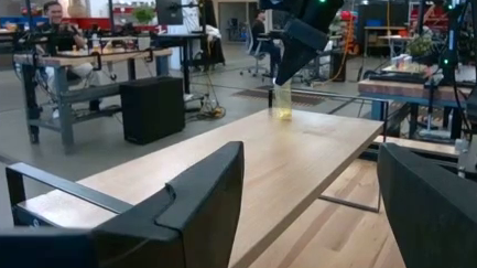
How far do I need to slide sideways to line up with the yellow-tinted bottle located at (282, 103) (inches)?
Answer:
left: 0.6 in
Depth to the yellow-tinted bottle located at (282, 103), please. Report lengths in inches.
Answer:
21.6 in
